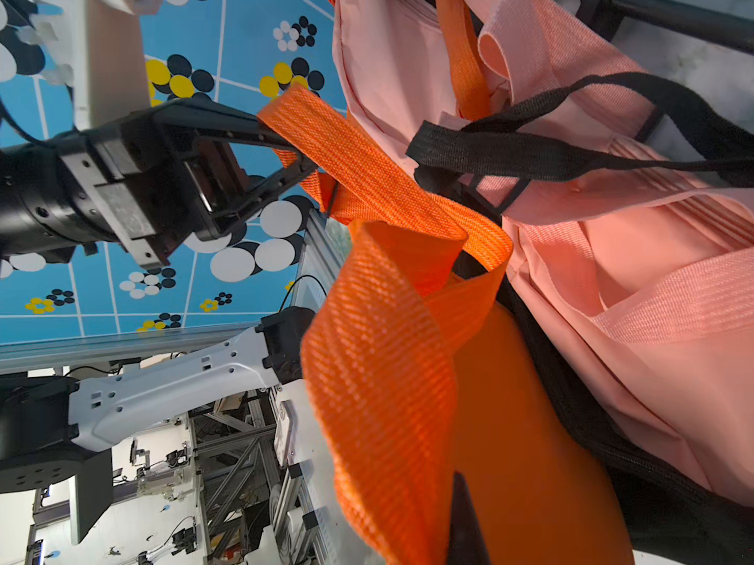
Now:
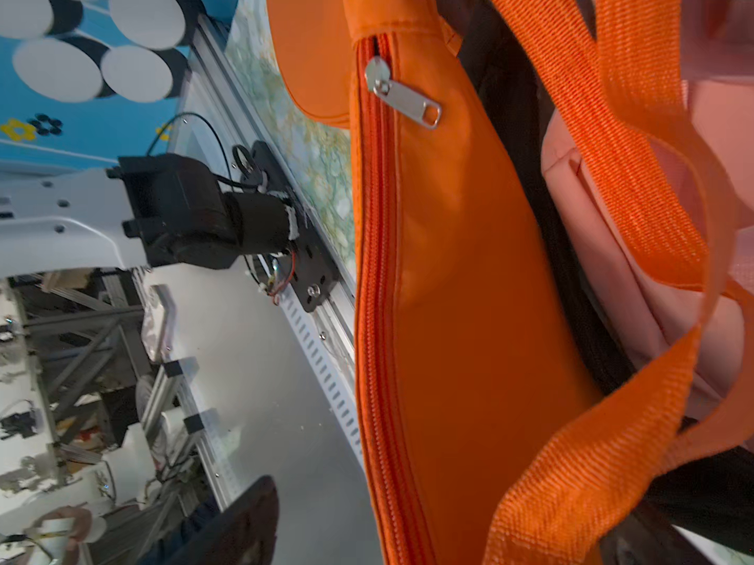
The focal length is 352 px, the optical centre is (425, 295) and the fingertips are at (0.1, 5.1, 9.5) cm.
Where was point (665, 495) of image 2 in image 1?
[647, 531]
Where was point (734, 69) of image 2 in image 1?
[595, 211]
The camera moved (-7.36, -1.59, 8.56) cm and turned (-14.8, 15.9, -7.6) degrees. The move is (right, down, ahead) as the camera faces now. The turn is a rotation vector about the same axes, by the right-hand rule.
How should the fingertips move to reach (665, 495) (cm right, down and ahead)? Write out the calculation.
In image 1: (647, 531)
Lens distortion: small
Without the rotation = (647, 531) rotated by (14.8, -15.9, 7.6) degrees = (491, 415)
Disparity in x = 491 - 665 = -174 px
Pixels from centre = 491 - 425 = 66 px
Depth = (focal length · move right - pixels from centre · move ahead) / disparity = (352 · (-7.36) - 66 · 8.56) / (-174) = (-2590.72 - 564.96) / (-174) = -3155.68 / (-174) = 18.1 cm
Right of the camera ≈ 12.2 cm
Down from the camera ≈ 9.6 cm
From the fingertips = (right, down, depth) - fingertips = (12.2, 9.6, 18.1) - (0.1, 5.1, 9.5) = (12.1, 4.5, 8.6) cm
If I closed now, would that point be between the fingertips? no
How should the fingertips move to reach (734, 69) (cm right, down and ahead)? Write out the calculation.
In image 1: (595, 211)
Lens distortion: small
Without the rotation = (595, 211) rotated by (14.8, -15.9, 7.6) degrees = (511, 137)
Disparity in x = 511 - 734 = -223 px
Pixels from centre = 511 - 425 = 86 px
Depth = (focal length · move right - pixels from centre · move ahead) / disparity = (352 · (-7.36) - 86 · 8.56) / (-223) = (-2590.72 - 736.16) / (-223) = -3326.88 / (-223) = 14.9 cm
Right of the camera ≈ 13.1 cm
Down from the camera ≈ -9.0 cm
From the fingertips = (right, down, depth) - fingertips = (13.1, -9.0, 14.9) - (0.1, 5.1, 9.5) = (13.0, -14.1, 5.4) cm
If I closed now, would that point be between the fingertips? no
